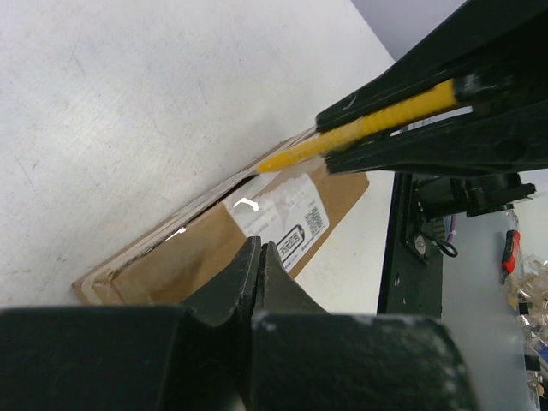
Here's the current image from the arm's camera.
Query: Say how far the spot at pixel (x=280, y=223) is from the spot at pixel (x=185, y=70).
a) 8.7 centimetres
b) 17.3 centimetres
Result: b
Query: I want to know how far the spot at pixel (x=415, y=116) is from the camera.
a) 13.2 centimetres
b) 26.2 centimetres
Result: a
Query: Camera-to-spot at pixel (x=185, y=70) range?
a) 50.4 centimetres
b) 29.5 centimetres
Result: b
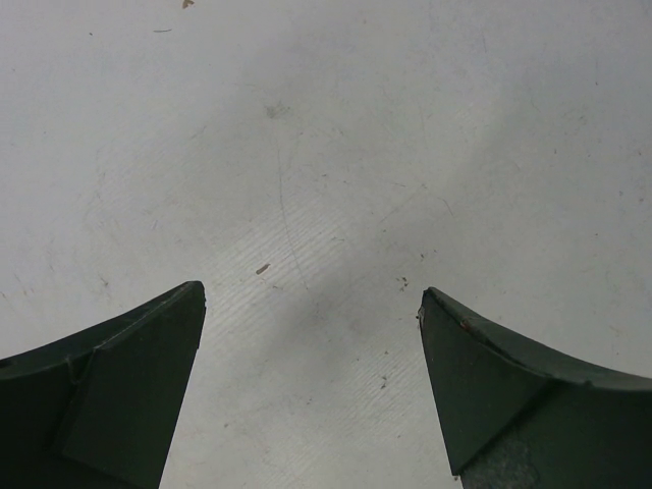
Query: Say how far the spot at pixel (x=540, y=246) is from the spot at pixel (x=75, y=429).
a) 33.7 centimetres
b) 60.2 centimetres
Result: a
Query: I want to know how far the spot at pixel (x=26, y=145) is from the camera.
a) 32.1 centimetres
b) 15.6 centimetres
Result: a
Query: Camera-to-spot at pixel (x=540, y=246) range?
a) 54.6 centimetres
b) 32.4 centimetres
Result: b
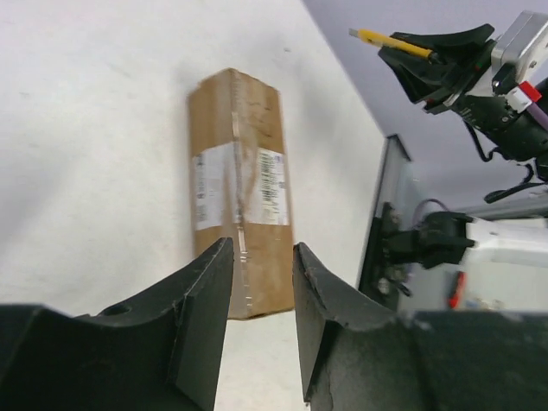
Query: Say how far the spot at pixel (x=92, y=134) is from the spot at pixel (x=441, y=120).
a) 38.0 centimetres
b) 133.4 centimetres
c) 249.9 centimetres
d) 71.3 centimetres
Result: d
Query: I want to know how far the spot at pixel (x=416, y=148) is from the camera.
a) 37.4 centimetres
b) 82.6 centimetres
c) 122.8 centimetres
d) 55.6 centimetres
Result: b
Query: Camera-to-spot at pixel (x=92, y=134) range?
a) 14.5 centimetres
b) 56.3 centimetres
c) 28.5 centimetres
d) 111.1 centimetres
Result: c
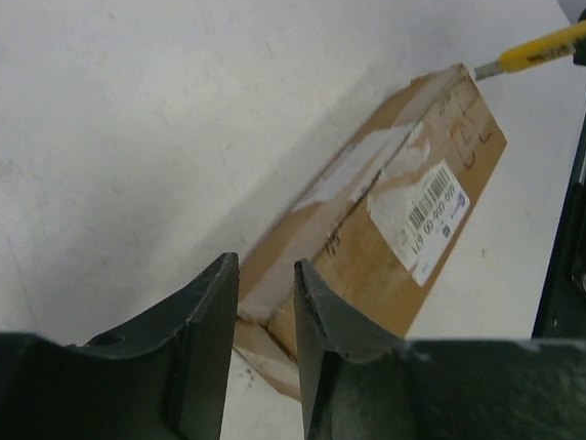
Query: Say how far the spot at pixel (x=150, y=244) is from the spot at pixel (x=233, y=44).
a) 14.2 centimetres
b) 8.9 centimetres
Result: a
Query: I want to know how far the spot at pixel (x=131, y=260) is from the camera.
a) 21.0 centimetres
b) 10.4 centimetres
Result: a
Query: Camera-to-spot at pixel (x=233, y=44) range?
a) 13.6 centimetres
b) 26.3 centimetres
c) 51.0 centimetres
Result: b
